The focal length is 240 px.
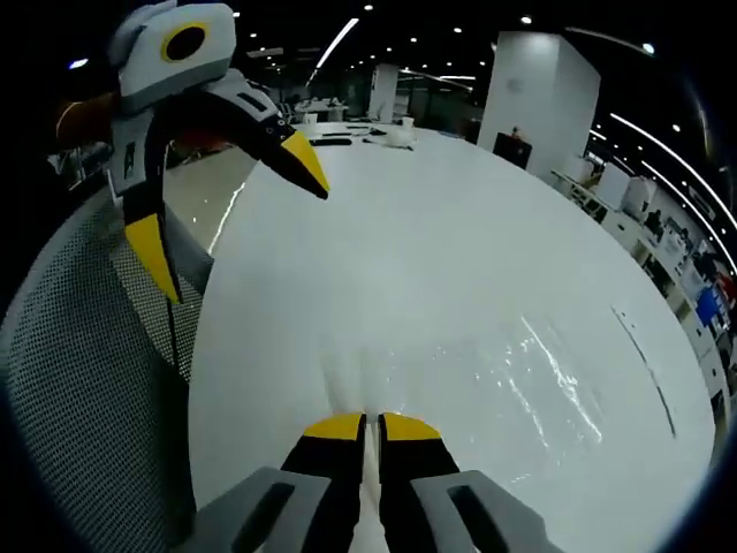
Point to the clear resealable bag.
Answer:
[506, 373]

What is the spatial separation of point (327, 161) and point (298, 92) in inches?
203.77

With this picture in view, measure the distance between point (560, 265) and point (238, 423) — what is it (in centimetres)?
48.0

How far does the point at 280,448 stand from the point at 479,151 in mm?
1403

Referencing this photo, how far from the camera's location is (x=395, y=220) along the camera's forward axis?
0.341 m

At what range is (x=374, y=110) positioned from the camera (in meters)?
3.986

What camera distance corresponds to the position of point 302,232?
30.0 cm

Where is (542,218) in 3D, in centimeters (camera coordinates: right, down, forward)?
(43.0, -19.0, 46.8)

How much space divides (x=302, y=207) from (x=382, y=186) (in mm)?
175

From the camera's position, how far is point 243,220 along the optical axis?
316mm

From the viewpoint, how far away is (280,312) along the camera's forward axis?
20.9cm

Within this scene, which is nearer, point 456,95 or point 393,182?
point 393,182

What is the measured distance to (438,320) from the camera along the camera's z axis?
0.218m

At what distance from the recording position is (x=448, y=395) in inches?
6.60

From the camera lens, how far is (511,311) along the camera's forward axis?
23.5 cm

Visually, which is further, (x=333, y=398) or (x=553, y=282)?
(x=553, y=282)

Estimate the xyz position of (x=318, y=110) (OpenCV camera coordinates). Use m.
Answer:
(-0.933, -3.359, 3.399)

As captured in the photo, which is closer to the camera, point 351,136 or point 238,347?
point 238,347
